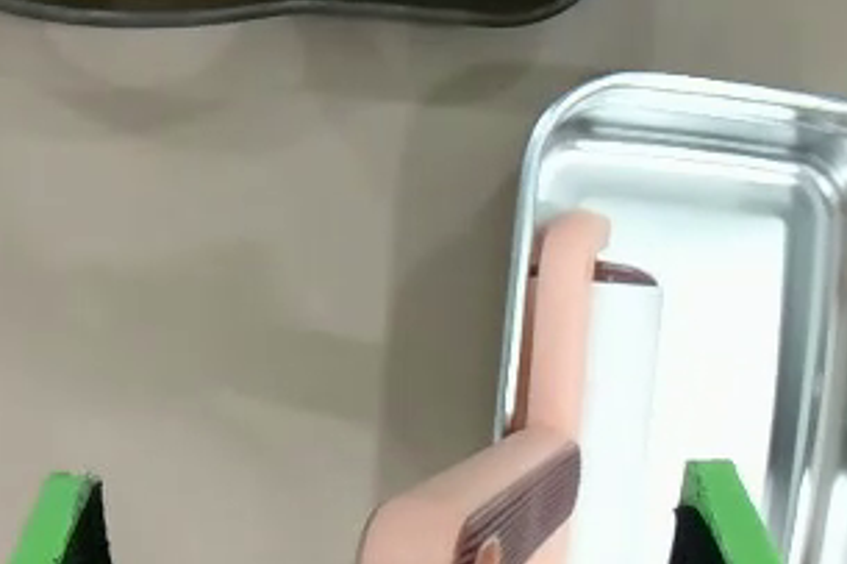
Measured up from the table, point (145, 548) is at zero inches.
